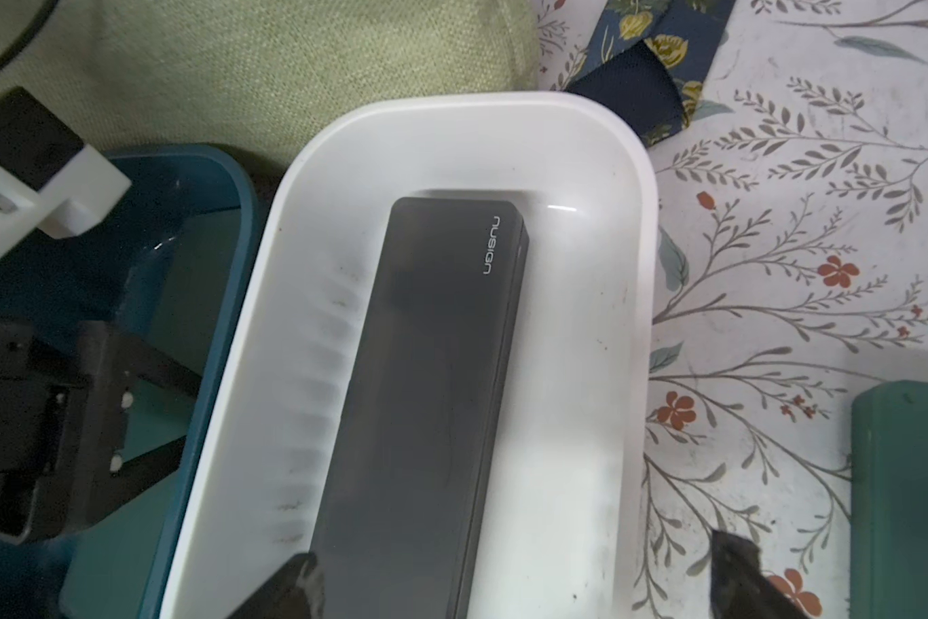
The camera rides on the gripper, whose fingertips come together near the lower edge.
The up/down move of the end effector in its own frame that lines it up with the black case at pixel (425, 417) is 3.7 centimetres down.
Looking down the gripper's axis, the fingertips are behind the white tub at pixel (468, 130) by 15.2 centimetres.
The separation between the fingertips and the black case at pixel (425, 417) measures 11.4 centimetres.
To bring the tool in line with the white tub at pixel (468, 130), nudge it left.
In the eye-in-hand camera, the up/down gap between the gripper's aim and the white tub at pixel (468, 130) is 6.9 centimetres up.
